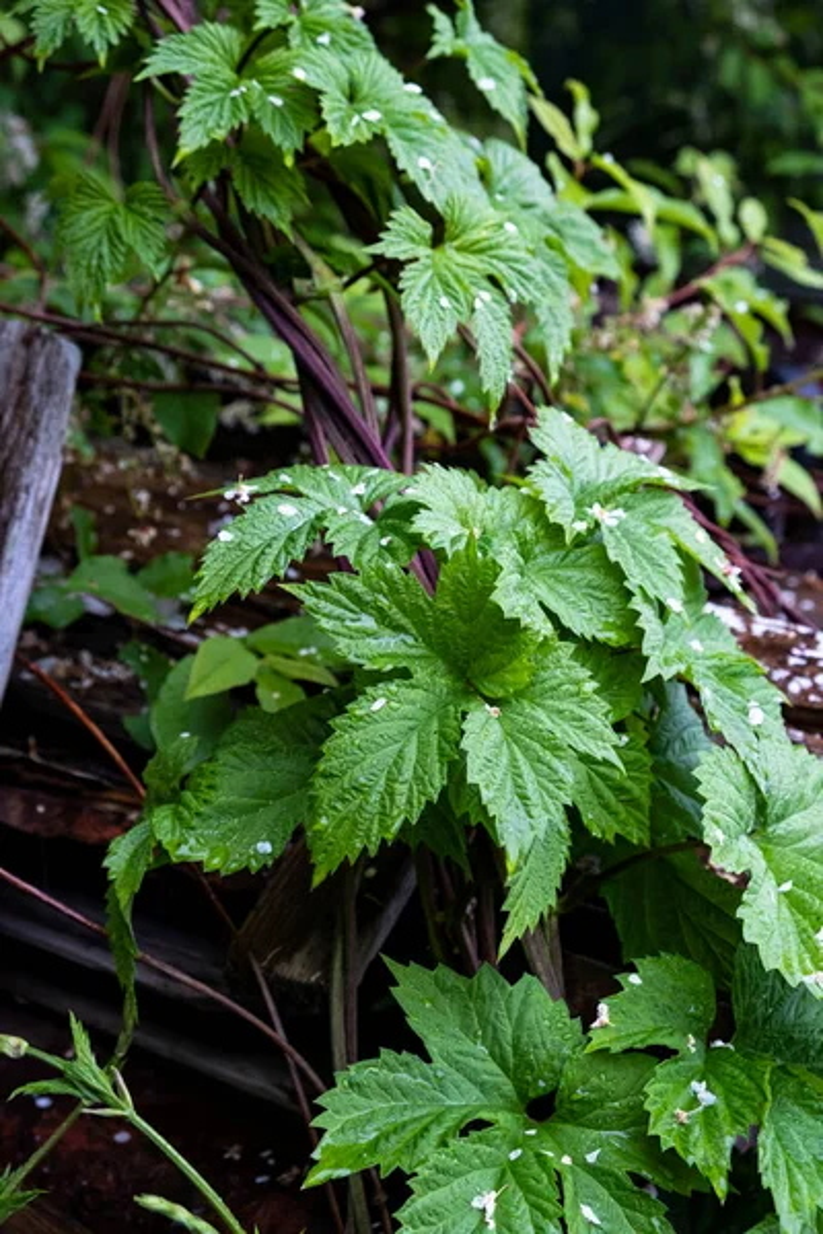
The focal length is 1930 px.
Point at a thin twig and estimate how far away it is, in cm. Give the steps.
Location: (402, 381)
Edge pixels: (389, 293), (410, 474)
Span in the image = sqrt((410 - 389)**2 + (474 - 293)**2) = 182 px
Real span ~ 7.0 cm
Depth = focal length * real span / span in the image = 1930 * 7.0 / 182 = 74.2 cm
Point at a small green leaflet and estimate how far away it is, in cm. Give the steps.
Location: (297, 527)
Edge pixels: (198, 574), (404, 480)
Span in the image = sqrt((404 - 198)**2 + (574 - 480)**2) = 226 px
Real span ~ 7.0 cm
Depth = focal length * real span / span in the image = 1930 * 7.0 / 226 = 59.8 cm
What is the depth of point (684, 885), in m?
0.63
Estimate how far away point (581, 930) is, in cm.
70.4
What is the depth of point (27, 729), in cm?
80.3
